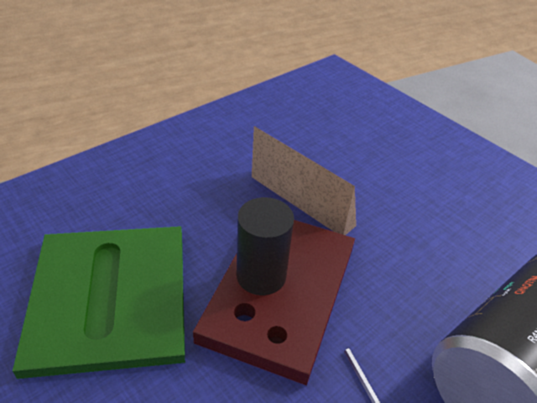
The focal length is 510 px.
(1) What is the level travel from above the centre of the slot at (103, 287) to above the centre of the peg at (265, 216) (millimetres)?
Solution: 104
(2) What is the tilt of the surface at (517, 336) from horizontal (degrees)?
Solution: 15
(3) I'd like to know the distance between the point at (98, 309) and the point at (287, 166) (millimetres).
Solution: 172
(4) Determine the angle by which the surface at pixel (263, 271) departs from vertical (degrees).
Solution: 0
